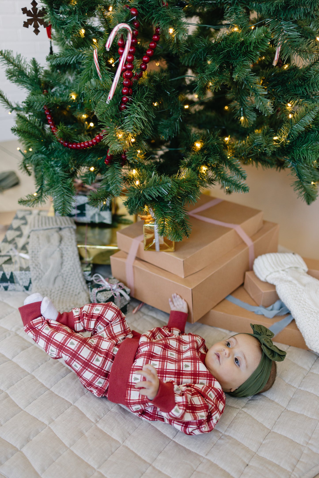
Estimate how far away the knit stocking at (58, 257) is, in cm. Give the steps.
Endpoints: (43, 215), (61, 312)
Actual span ≈ 39.3 cm
Apparent span = sqrt((61 - 43)^2 + (312 - 215)^2) = 99 px
Focal length ≈ 340 px
Depth = focal length * actual span / apparent span = 340 * 39.3 / 99 = 135.0 cm
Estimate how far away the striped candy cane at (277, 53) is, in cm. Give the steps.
Endpoints: (279, 44), (274, 66)
Actual span ≈ 6.2 cm
Apparent span = sqrt((279 - 274)^2 + (66 - 44)^2) = 23 px
Depth = focal length * actual span / apparent span = 340 * 6.2 / 23 = 91.7 cm
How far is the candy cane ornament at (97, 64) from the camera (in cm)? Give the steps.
Endpoints: (94, 49), (100, 79)
Actual span ≈ 8.0 cm
Apparent span = sqrt((100 - 94)^2 + (79 - 49)^2) = 31 px
Depth = focal length * actual span / apparent span = 340 * 8.0 / 31 = 87.7 cm
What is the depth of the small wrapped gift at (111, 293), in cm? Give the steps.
Endpoints: (88, 285), (130, 299)
Actual span ≈ 16.3 cm
Apparent span = sqrt((130 - 88)^2 + (299 - 285)^2) = 44 px
Depth = focal length * actual span / apparent span = 340 * 16.3 / 44 = 126.0 cm
